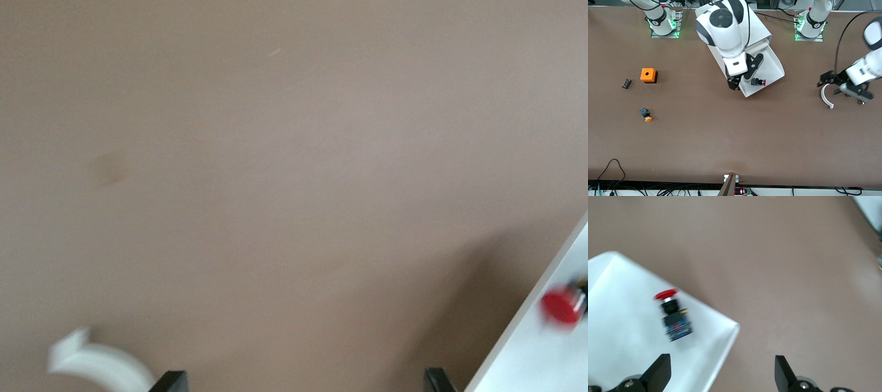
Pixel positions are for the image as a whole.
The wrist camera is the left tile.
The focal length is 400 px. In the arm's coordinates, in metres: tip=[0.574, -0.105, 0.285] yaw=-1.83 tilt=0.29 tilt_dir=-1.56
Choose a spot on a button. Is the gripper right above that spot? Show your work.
Button: pixel (579, 300)
Where the gripper would land: (252, 281)
Gap right in the picture: about 0.307 m
Gap up in the picture: about -0.020 m
Picture right, in the arm's axes = (cos(yaw), sin(yaw)) = (cos(-1.83), sin(-1.83)) = (-0.256, -0.967)
Picture up, in the arm's axes = (-sin(yaw), cos(yaw)) = (0.967, -0.256)
Move = gap right * picture right + gap up * picture up = 0.307 * (-0.256, -0.967) + (-0.020) * (0.967, -0.256) = (-0.098, -0.292) m
Goal = tip + move = (0.574, -0.105) + (-0.098, -0.292) = (0.476, -0.397) m
Length of the move = sqrt((-0.098)^2 + (-0.292)^2) = 0.308 m
Lined up (within 0.02 m)? 0.308 >= 0.02, so no
